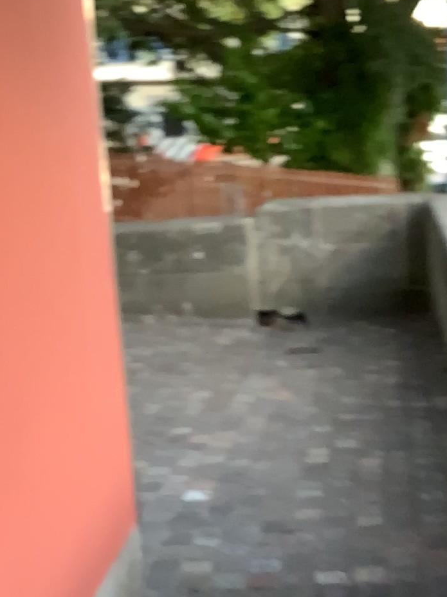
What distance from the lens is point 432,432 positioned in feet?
14.2

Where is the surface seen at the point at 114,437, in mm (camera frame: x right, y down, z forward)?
(-281, 356, 2698)

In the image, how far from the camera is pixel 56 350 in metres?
2.14

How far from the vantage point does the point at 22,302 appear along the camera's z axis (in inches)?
79.8

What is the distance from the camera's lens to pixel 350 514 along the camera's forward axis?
3.51 metres

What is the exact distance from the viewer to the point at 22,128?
6.86 feet

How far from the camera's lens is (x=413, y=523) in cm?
339

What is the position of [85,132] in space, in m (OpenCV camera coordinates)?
(-0.29, -0.34, 2.15)

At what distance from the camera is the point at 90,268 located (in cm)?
223

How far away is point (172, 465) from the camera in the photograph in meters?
4.13

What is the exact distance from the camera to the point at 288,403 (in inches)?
195
